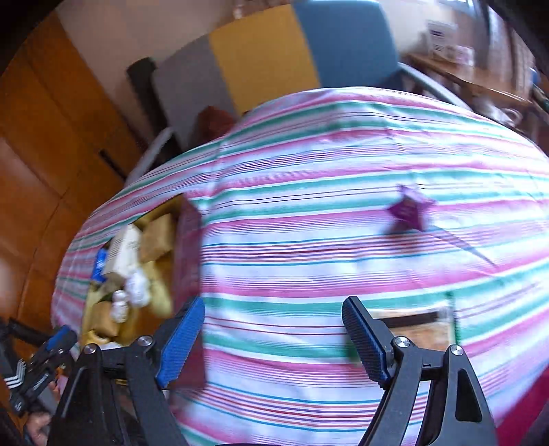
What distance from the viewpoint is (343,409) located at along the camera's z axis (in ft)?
0.46

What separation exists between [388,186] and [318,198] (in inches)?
4.17

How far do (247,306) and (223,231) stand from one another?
0.401ft

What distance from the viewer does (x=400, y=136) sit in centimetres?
30.0

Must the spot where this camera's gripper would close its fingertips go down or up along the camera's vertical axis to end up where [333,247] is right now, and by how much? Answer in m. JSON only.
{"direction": "up", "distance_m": 0.027}

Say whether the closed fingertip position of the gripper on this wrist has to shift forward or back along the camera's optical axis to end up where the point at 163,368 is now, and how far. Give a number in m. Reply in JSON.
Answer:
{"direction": "back", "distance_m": 0.070}

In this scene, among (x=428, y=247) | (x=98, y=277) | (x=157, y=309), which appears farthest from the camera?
(x=98, y=277)

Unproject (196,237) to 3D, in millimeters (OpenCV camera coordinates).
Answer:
(-110, -3, 292)

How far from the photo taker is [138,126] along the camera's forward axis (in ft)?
3.69

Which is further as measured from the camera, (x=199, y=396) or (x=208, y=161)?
(x=208, y=161)

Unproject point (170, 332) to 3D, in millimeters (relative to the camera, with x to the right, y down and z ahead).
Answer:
(-44, 40, 77)

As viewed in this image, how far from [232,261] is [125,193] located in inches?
22.02

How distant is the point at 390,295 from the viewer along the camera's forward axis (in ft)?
0.62

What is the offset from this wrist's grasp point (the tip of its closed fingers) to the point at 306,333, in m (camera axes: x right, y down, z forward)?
(0.033, 0.057, 0.066)

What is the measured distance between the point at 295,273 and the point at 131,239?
28.8 cm

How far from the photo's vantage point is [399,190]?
0.822 ft

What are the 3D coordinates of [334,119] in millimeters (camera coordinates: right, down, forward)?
(116, -226, 339)

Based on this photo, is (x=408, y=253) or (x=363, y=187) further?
(x=363, y=187)

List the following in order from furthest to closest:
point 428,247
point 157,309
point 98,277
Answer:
point 98,277
point 157,309
point 428,247

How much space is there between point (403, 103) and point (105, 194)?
1431mm

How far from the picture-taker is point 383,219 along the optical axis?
0.782 ft

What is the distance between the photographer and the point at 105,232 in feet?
1.64

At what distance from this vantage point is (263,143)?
39.7cm

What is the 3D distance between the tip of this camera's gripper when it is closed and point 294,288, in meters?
0.10

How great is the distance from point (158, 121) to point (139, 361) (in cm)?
126.8

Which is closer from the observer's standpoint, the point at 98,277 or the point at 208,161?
the point at 98,277

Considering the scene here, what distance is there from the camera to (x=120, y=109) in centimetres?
99.2
